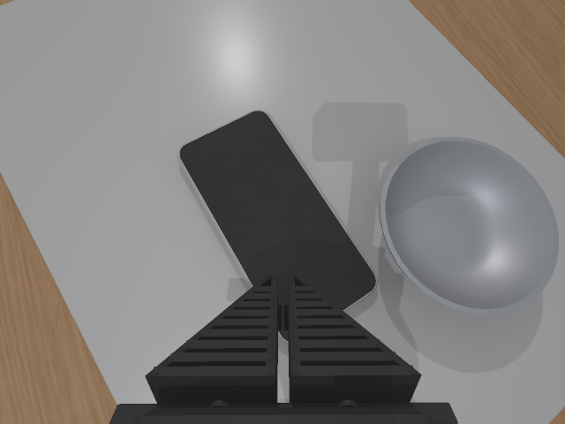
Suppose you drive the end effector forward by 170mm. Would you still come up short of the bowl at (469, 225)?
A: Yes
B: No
B
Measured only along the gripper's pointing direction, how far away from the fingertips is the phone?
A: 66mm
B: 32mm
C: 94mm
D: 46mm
A
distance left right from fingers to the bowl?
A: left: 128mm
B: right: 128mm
B
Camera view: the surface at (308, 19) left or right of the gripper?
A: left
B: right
B
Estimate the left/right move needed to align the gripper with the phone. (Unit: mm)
Left: 5mm
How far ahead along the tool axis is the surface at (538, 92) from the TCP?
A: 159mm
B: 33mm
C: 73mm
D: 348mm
A
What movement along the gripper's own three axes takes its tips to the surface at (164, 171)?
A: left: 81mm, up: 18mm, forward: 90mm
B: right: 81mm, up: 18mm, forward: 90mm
A
